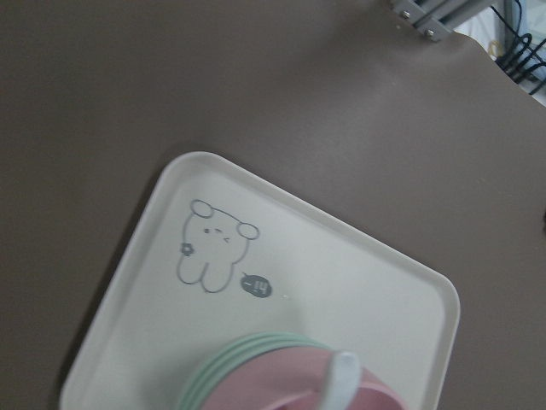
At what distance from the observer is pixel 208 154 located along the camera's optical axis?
1.012 feet

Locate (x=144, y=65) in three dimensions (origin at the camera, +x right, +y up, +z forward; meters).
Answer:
(-0.099, 0.109, 0.305)

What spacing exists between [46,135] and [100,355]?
0.156 m

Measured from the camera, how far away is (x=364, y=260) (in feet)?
1.188

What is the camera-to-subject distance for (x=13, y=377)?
0.830 ft

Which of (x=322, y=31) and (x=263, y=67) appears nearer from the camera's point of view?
(x=263, y=67)

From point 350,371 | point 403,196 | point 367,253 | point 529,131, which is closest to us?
point 350,371

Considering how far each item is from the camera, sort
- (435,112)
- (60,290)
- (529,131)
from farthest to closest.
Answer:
(529,131) → (435,112) → (60,290)

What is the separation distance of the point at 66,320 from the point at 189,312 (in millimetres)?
83

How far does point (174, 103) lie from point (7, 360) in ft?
0.689

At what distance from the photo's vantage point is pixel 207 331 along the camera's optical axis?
30.1 centimetres

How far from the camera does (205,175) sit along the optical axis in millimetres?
313

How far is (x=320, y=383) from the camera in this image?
199 mm

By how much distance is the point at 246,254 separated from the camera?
32.0cm

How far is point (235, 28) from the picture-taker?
1.108ft

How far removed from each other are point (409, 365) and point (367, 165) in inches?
7.51

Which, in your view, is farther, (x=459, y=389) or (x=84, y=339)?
(x=459, y=389)

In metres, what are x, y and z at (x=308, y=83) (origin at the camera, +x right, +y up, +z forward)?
(0.032, 0.113, 0.360)

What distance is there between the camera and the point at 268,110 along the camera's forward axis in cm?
34.2

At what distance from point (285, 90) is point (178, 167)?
0.398 ft

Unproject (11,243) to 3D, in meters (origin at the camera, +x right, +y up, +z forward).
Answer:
(-0.172, -0.023, 0.260)

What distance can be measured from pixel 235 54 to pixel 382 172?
0.568 ft
